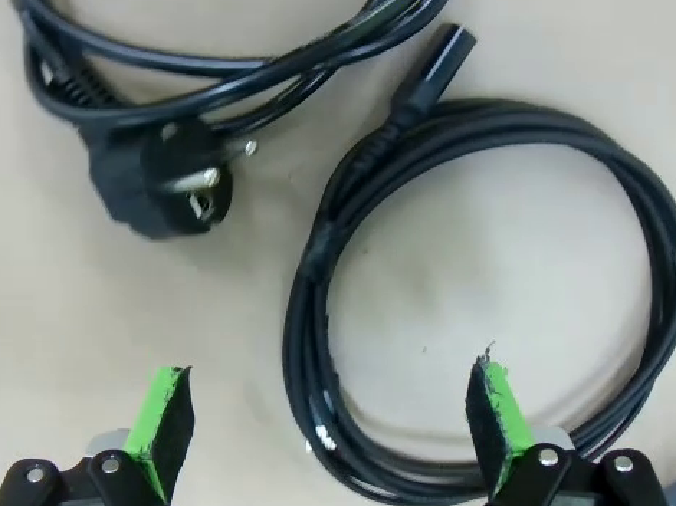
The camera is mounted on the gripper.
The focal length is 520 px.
Q1. Depth to the spot at 265,187, please. Measure in mm.
A1. About 176 millimeters.

Q2. Would you say the spot at 637,407 sits under 92 millimeters away from the camera? Yes or no?
A2. No.

Q3. If I'm looking through this camera, how far away is the spot at 565,245? Measure in mm.
A3. About 189 millimeters.

